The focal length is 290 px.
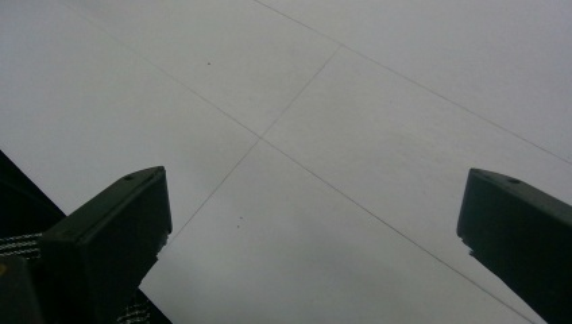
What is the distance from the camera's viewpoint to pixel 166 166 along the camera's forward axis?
18.5 centimetres

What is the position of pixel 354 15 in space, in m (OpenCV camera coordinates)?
(0.053, -0.112, 0.224)

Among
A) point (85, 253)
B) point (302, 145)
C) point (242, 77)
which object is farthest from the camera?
point (242, 77)

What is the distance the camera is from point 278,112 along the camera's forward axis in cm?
19.5

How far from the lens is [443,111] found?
189 mm

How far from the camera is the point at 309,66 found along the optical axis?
20.8cm

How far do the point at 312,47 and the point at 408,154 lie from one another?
0.336 feet

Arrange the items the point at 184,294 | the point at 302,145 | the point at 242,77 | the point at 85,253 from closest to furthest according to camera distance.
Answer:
the point at 85,253, the point at 184,294, the point at 302,145, the point at 242,77

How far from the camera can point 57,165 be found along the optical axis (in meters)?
0.189

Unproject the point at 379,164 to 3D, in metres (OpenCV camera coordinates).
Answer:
(0.057, 0.001, 0.178)

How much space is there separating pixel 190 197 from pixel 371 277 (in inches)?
4.41

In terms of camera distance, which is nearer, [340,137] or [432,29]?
[340,137]

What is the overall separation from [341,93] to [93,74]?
0.182 metres

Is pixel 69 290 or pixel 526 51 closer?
pixel 69 290

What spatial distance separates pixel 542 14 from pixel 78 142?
342mm

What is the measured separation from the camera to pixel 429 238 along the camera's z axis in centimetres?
16.0

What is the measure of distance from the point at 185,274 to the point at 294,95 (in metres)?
0.130

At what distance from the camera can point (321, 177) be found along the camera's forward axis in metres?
0.177

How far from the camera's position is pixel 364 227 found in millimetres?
164

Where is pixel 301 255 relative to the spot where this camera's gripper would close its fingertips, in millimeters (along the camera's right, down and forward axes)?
(0, 45, 48)

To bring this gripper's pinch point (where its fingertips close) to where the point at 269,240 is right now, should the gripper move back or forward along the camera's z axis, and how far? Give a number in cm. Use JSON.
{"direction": "forward", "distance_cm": 5.2}

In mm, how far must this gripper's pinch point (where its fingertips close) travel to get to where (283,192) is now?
64

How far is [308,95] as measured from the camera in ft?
0.653

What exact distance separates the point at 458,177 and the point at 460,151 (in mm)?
17

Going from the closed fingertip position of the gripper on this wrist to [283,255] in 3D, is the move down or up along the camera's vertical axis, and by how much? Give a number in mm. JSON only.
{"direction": "down", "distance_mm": 45}

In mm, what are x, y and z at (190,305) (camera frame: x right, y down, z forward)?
(-50, 76, 154)

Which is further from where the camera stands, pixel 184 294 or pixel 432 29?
pixel 432 29
